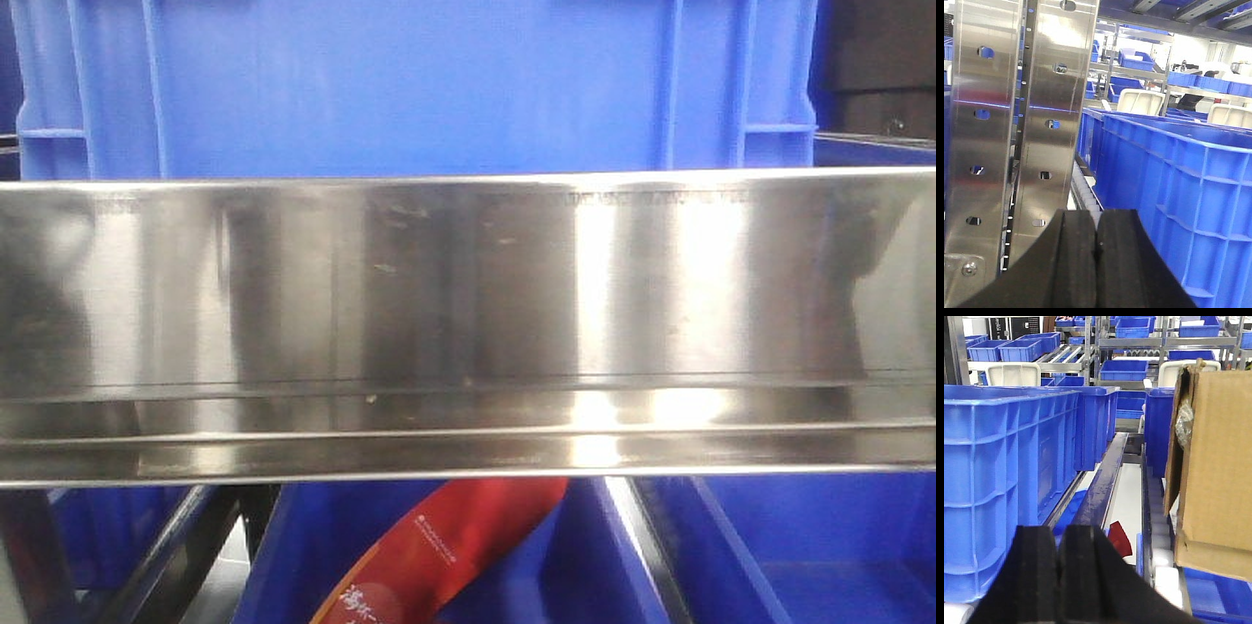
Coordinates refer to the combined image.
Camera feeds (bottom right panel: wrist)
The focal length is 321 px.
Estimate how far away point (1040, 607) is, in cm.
7.1
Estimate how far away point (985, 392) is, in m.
0.633
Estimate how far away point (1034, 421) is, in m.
0.336
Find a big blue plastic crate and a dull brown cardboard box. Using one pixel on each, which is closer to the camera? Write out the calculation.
Big blue plastic crate: at (960, 479), depth ≈ 23.4 cm
Dull brown cardboard box: at (1226, 465), depth ≈ 28.0 cm
Depths: 23.4 < 28.0
Closer: big blue plastic crate
